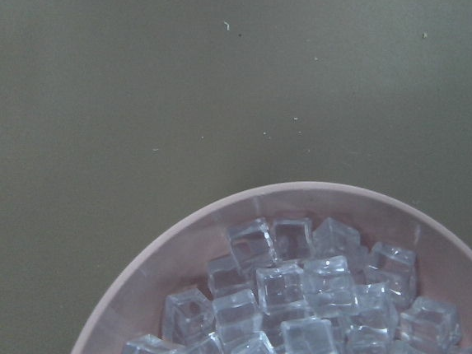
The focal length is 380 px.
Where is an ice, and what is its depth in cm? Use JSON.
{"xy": [187, 323], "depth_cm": 19.3}
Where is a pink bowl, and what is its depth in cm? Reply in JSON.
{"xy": [455, 276], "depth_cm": 18.3}
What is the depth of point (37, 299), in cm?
23.1
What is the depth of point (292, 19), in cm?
29.0
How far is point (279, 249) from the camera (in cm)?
20.0
